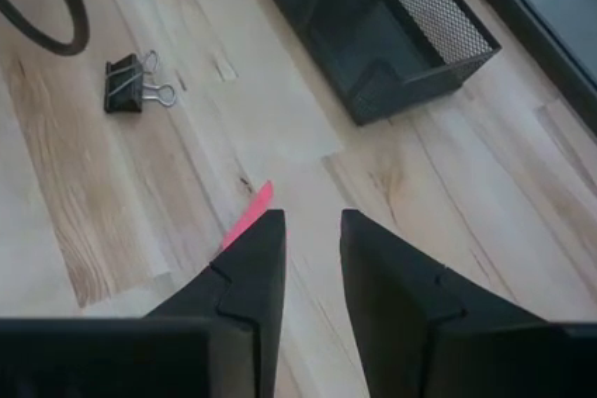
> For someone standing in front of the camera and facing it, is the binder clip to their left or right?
right
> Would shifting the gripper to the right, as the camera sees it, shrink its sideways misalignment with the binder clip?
no
